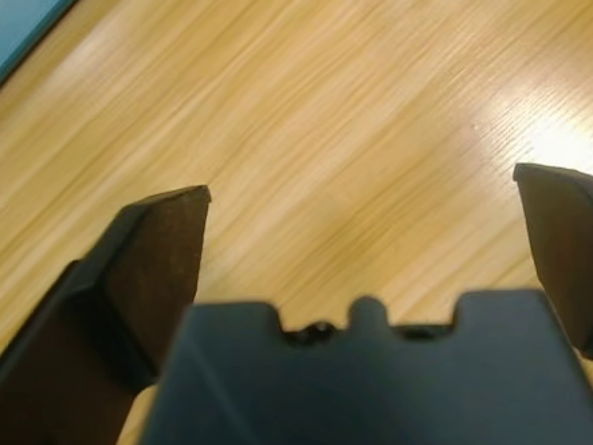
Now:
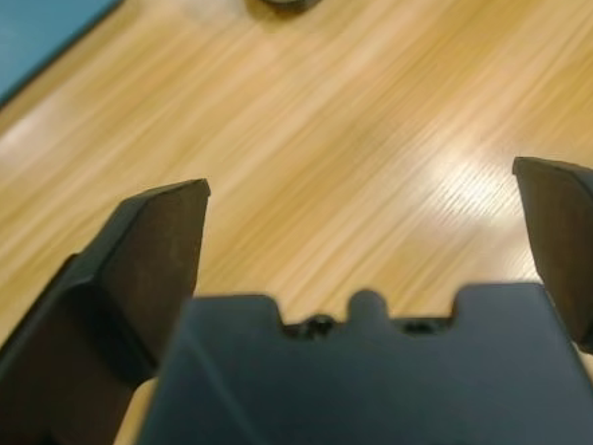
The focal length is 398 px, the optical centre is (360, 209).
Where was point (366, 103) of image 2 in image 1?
[480, 92]
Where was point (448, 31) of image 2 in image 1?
out of view
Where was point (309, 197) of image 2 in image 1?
[392, 221]
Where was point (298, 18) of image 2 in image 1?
out of view
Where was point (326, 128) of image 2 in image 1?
[421, 125]
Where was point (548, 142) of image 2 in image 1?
out of view
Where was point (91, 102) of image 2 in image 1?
[115, 75]
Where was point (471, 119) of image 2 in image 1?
out of view
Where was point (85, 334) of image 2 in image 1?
on the gripper
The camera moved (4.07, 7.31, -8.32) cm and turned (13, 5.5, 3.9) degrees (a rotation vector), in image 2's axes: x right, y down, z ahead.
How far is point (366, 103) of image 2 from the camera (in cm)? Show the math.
In image 1: (480, 92)
Lens distortion: small
Corrected for the turn = (480, 92) rotated by (-13, -5.5, -3.9) degrees = (431, 181)
Shift in y = 181 − 103 = 78 px
Pixels from centre = 181 − 209 = -28 px
Depth = (focal length × move down − pixels from centre × move ahead) / shift = (398 × 7.31 − (-28) × (-8.32)) / 78 = (2909.38 − 232.96) / 78 = 2676.42 / 78 = 34.3 cm
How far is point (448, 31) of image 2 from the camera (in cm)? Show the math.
In image 1: out of view, so can't triangulate
Estimated depth ≈ 36.1 cm
